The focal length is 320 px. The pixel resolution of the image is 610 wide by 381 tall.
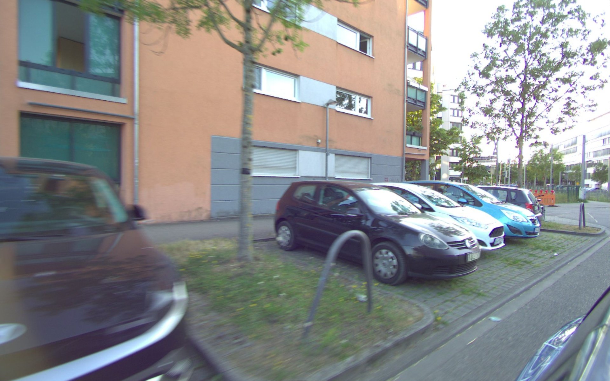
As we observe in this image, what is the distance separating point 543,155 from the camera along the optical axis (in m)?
32.9

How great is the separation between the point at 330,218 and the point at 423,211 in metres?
1.73

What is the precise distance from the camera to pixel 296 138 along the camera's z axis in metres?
12.1

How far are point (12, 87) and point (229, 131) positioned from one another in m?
5.27

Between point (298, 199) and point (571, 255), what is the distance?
614cm

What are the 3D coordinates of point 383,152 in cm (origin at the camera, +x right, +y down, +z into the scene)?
(407, -164, 1560)

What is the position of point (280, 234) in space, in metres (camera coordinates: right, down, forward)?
(-0.45, 0.98, 6.74)

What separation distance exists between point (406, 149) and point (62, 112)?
14.7 meters

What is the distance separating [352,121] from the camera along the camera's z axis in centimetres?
1413

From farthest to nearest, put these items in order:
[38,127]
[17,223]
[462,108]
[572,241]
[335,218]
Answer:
[462,108]
[572,241]
[38,127]
[335,218]
[17,223]

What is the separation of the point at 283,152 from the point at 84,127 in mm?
6220

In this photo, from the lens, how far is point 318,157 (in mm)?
12902

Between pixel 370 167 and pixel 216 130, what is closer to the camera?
pixel 216 130

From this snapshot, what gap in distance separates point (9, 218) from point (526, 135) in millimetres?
15218

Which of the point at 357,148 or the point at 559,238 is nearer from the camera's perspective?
the point at 559,238

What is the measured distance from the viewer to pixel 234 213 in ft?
34.4

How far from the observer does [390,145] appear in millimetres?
15988

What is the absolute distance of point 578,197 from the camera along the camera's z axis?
31.8 metres

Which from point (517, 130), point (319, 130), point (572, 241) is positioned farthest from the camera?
point (517, 130)

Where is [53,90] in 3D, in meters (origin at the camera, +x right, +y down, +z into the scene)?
(-5.82, -2.17, 7.41)

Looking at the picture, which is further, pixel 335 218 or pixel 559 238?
pixel 559 238

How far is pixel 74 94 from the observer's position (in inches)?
302

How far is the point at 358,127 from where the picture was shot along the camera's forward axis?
47.3 feet
